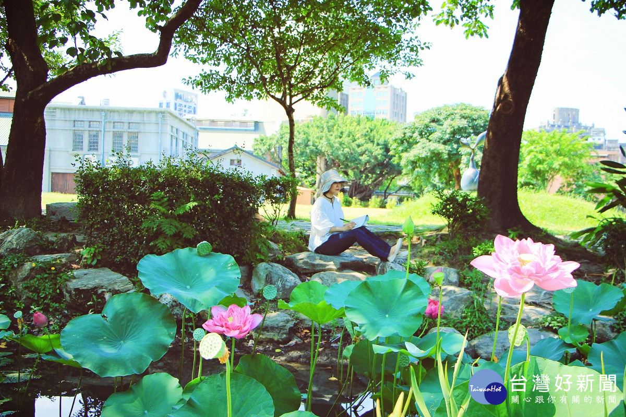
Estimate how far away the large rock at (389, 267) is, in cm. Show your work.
Opposite edges: (376, 269), (405, 267)
Real size: about 32.0 cm
Apparent size = sqrt((405 - 376)^2 + (269 - 267)^2) = 29 px
Focal length: about 460 px
Depth = focal length * real size / apparent size = 460 * 32.0 / 29 = 507.6 cm
